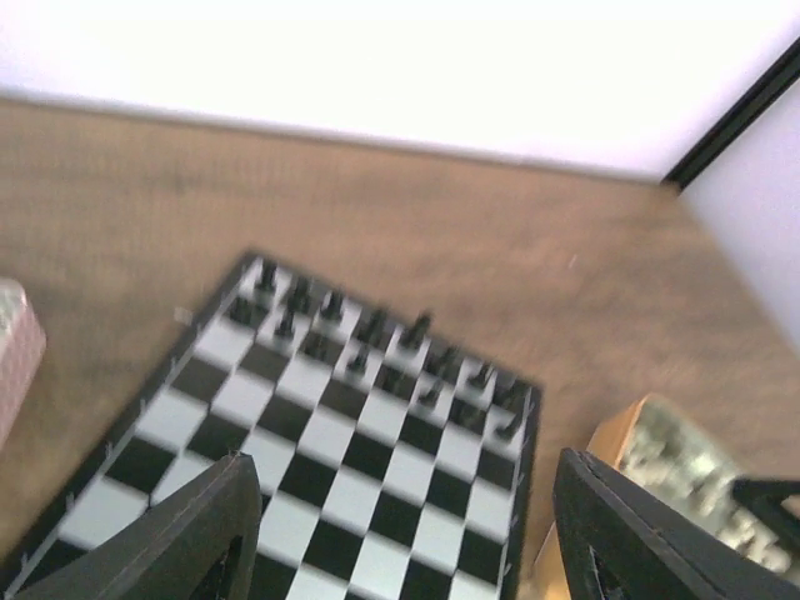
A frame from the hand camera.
Relative to the gripper, the board at (338, 439) is on the left.
In the pointing direction, the distance still to close between the jaws and the board at (338, 439) is 196 millimetres.
